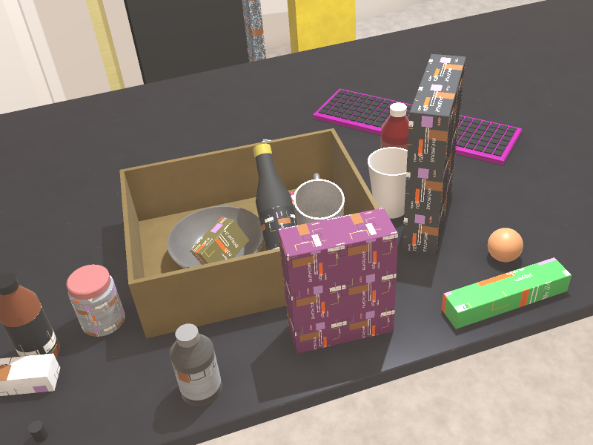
A straight line from the box located at <505, 292> to the ball located at <505, 245> would be 0.099 meters long.
From the lens, pixel <247, 75> is about 1.666 meters away.
Seen from the camera, of the bottle located at <196, 366> and the ball located at <505, 245> the further one is the ball.
A straight line from the bottle located at <196, 366> to the jar located at <95, 300> would be 0.215 meters long.
From the lens, the box located at <505, 292> is about 0.992 meters away.
Going straight from pixel <250, 200> to pixel <464, 235> covers 0.406 meters.
